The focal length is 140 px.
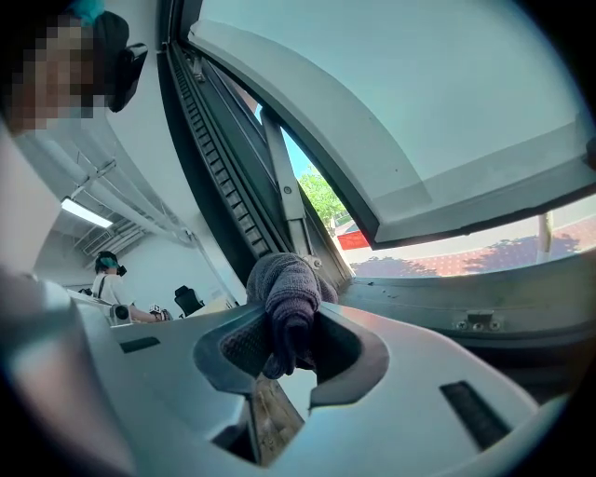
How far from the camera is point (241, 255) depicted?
15.6cm

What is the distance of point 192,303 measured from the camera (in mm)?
2672

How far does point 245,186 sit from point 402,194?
8.37 inches

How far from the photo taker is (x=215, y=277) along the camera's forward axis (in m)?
3.156

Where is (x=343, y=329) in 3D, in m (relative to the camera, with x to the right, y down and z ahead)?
(0.026, 0.053, 0.069)

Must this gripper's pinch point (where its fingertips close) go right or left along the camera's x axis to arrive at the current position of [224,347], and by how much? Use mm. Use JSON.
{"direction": "left", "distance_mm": 29}

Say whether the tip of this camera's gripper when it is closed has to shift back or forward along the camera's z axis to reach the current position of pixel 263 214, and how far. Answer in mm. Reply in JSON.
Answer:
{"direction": "forward", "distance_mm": 41}

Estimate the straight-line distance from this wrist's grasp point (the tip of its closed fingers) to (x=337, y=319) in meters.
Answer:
0.044

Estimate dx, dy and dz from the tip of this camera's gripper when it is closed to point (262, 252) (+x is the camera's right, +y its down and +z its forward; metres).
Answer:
(-0.030, -0.034, 0.041)

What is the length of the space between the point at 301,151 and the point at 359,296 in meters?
0.234

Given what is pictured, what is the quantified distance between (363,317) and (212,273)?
3849 millimetres

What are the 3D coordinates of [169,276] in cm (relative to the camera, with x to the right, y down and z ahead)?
(-306.3, 98.6, 265.3)

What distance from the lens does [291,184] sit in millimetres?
183

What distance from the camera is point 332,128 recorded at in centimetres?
18.3

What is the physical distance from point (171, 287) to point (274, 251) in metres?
4.077

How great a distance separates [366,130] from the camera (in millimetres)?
157

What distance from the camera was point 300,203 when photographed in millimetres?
183

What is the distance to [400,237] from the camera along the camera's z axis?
0.171m

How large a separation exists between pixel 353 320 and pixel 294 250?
0.112 m

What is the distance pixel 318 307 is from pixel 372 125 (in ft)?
0.734

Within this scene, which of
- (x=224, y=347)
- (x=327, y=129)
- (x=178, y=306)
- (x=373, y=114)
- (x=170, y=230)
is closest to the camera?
(x=224, y=347)

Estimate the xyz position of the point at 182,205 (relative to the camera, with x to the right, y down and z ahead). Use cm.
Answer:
(-119.9, -31.5, 121.9)

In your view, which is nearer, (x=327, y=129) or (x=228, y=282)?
(x=327, y=129)

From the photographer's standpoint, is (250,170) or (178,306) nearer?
(250,170)

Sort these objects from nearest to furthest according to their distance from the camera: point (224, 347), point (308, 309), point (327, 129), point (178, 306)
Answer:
point (224, 347) < point (308, 309) < point (327, 129) < point (178, 306)

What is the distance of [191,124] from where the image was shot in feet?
0.438

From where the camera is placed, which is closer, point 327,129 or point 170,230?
point 327,129
